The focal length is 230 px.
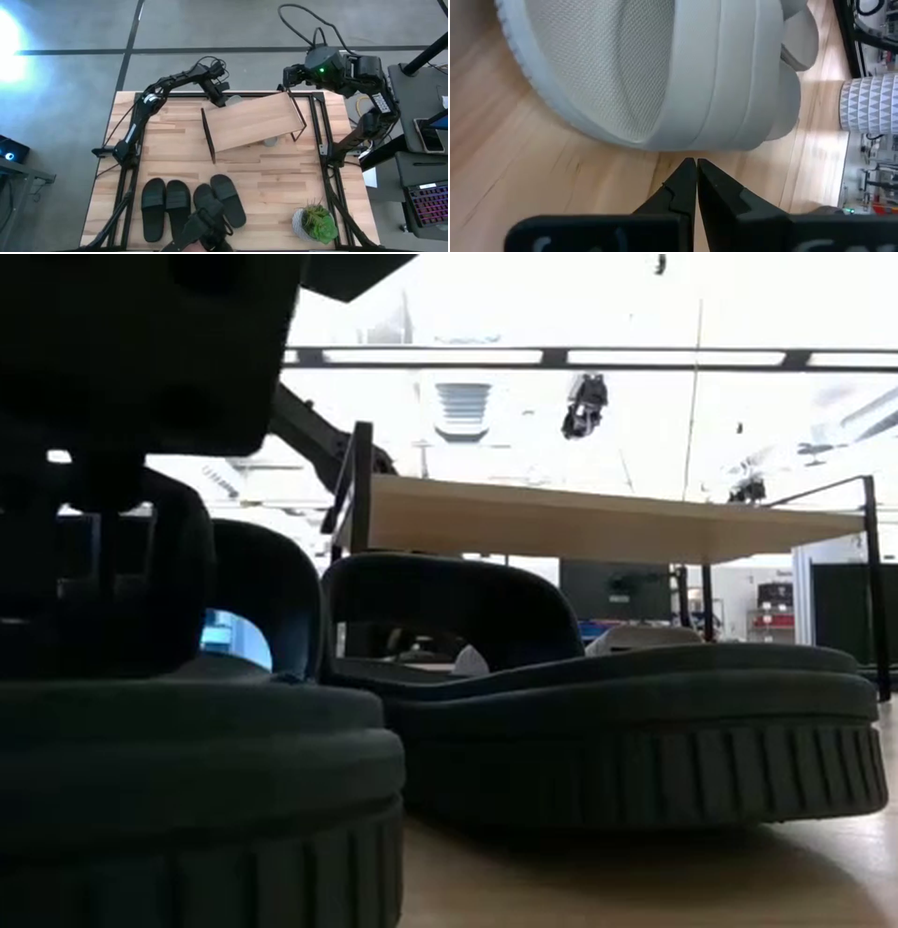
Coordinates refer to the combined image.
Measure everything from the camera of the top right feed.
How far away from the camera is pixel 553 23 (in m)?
0.092

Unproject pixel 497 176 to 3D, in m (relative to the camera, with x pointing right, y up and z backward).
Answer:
(-0.071, -0.019, -0.089)

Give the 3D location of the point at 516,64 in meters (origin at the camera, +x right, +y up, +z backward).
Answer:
(-0.065, 0.026, -0.091)

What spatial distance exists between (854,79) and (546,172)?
65.0 centimetres

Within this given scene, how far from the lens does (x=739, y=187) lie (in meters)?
0.073

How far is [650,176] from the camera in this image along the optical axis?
0.144m

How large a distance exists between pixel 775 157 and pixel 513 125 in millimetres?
276

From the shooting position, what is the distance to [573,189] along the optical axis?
11.0 cm

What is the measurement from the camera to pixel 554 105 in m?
0.100

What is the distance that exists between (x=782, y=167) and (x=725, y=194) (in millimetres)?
266

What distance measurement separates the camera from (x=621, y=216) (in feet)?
0.114

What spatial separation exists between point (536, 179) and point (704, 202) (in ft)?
0.241

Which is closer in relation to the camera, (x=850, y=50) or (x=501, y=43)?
(x=501, y=43)

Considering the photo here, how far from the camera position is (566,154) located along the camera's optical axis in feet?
0.352

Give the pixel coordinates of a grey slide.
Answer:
(660, 70)

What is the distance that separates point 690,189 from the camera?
0.233 feet

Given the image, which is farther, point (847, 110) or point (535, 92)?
point (847, 110)

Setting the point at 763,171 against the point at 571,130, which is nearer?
the point at 571,130
